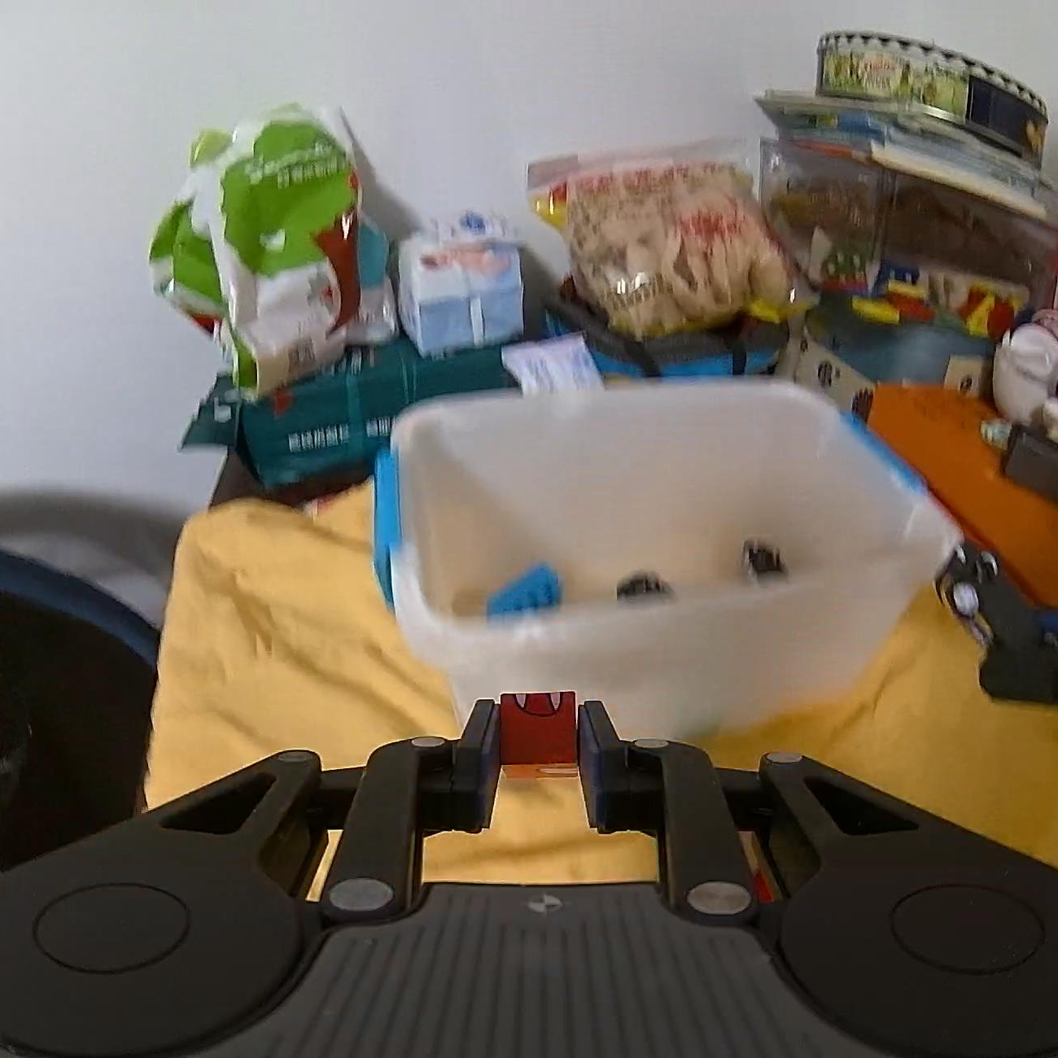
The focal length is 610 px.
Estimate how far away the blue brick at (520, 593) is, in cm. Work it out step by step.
Actual span ≈ 4.9 cm
Endpoints: (488, 602), (559, 583)
Apparent span = √((559 − 488)² + (602 − 583)²) = 73 px
Depth = focal length × actual span ÷ apparent span = 610 × 4.9 ÷ 73 = 40.9 cm
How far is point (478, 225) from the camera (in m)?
0.531
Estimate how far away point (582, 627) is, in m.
0.216
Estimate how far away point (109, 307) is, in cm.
53.7
